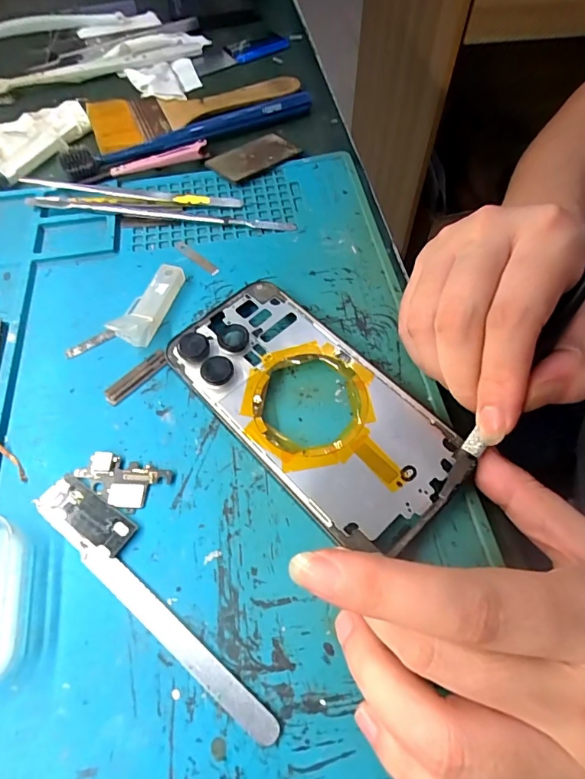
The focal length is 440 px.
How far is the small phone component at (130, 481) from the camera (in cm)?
19.5
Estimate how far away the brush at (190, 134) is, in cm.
31.7
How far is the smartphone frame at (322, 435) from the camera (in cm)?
20.6
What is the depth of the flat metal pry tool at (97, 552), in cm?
17.1
